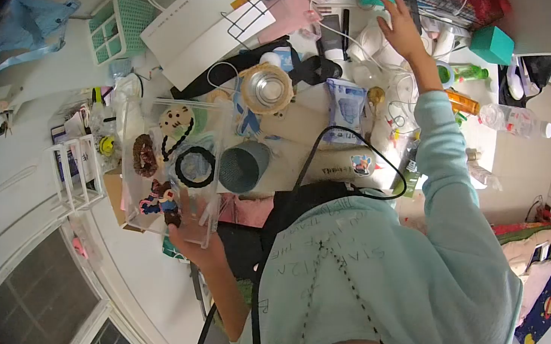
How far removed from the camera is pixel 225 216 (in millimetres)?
1340

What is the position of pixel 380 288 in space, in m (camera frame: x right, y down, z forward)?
(0.096, 0.107, 0.177)

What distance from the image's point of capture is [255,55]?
470mm

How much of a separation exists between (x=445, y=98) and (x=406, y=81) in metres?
0.178

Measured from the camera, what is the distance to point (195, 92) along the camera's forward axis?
1.701 ft

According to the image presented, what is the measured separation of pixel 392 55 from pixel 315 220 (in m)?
0.396

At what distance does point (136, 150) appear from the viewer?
30.9 cm

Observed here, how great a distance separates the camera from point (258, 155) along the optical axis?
543 millimetres

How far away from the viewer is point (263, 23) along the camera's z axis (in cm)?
42.3

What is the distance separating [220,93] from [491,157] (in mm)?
716

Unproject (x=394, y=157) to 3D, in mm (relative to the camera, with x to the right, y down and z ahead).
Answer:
(271, -39, 482)

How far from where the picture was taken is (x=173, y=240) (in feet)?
1.041

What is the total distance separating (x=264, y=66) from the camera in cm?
37.1

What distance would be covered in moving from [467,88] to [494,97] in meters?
0.095

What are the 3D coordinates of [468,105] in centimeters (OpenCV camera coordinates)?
(45.1, -17.7, 39.5)

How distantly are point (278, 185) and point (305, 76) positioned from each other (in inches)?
10.38

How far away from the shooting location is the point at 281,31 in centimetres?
44.3

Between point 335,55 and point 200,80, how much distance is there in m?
0.313
